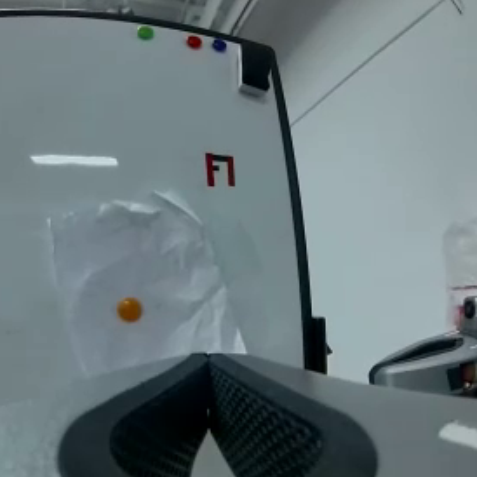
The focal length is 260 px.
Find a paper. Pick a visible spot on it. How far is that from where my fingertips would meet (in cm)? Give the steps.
Where the fingertips would meet: pixel (224, 348), depth ≈ 11.0 cm
Paper: pixel (147, 256), depth ≈ 34.9 cm
Forward = object depth − fingertip depth = 34.9 − 11.0 = 23.9 cm
Right of the fingertips ≈ -8.8 cm
Down from the fingertips ≈ -1.4 cm
Total distance = √(forward² + right² + down²) = √(23.9² + (-8.8)² + (-1.4)²) = 25.5 cm
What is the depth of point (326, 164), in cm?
131.6
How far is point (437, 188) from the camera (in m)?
0.761
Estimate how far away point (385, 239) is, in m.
0.972
